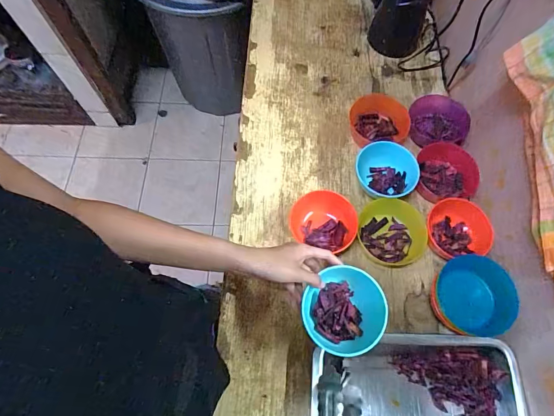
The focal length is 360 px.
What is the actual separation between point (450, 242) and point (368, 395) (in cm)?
28.3

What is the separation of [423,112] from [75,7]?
1.09 meters

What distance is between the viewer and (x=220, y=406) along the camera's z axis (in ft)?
1.69

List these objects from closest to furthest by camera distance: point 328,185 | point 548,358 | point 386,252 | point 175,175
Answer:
point 548,358
point 386,252
point 328,185
point 175,175

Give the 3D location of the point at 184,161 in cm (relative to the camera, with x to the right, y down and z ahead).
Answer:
(-37.3, -19.2, 149.6)

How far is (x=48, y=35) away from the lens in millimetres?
1127

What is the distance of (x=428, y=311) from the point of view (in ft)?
1.84

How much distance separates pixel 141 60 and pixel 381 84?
1172 millimetres

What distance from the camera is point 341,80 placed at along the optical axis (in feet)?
2.44

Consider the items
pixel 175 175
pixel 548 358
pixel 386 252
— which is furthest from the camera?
pixel 175 175

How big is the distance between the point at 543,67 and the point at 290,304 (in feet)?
1.55

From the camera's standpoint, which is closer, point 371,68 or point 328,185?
point 328,185

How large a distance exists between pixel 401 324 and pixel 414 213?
0.18 meters

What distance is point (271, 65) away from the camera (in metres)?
0.76

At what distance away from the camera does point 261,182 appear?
65.8 cm

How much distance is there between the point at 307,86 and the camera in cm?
73.7

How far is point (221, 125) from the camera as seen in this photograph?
5.097 feet

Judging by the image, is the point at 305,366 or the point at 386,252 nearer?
the point at 305,366

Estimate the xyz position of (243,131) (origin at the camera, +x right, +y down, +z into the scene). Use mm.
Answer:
(-64, -150, 701)

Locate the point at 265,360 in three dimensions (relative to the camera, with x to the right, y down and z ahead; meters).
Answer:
(-0.015, 0.227, 0.535)

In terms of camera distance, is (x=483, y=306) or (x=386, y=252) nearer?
(x=483, y=306)

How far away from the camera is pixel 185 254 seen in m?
0.43

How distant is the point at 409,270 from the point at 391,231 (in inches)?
2.93
